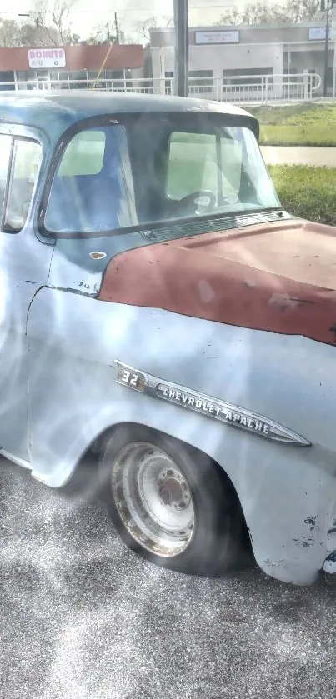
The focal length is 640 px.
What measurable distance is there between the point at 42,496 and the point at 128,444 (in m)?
0.96

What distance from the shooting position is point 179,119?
3.03m

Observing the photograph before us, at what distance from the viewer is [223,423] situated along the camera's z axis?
211 centimetres

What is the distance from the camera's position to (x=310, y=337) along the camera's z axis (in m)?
2.03

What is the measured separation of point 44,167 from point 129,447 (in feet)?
4.00

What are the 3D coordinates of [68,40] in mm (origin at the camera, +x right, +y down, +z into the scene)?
(-1114, -3474, 7168)

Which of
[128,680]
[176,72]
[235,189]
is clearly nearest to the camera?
[128,680]

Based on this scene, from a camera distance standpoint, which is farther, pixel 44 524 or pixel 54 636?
pixel 44 524

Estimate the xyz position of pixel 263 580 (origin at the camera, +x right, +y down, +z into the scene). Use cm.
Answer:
(39, 94, 260)

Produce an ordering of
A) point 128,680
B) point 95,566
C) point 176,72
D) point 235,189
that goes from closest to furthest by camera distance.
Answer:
point 128,680 → point 95,566 → point 235,189 → point 176,72

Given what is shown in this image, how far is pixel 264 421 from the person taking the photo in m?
2.00

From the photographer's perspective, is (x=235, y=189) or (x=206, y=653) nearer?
(x=206, y=653)

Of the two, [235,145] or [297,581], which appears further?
[235,145]

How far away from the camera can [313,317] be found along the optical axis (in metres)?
2.03

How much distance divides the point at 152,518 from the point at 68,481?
1.28ft

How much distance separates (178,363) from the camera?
87.0 inches

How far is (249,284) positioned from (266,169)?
1499 mm

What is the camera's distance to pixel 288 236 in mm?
2982

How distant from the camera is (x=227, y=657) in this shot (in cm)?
220

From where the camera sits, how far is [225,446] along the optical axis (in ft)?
6.95

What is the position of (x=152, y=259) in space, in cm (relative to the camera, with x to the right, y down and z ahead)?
(-6, -34, 244)

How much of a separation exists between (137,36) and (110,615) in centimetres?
577

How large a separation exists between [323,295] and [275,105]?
531cm
